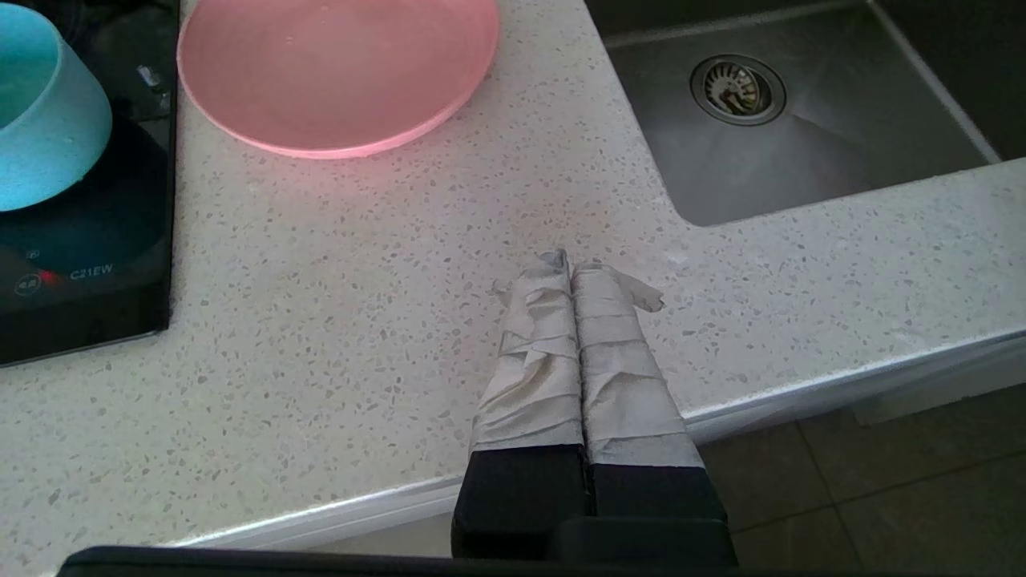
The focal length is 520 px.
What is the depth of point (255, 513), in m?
0.24
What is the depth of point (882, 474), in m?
1.05
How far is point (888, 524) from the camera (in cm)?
100.7
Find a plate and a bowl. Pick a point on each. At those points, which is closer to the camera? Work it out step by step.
Plate: at (337, 71), depth ≈ 34.5 cm
Bowl: at (43, 121), depth ≈ 27.1 cm
Depths: 27.1 < 34.5
Closer: bowl
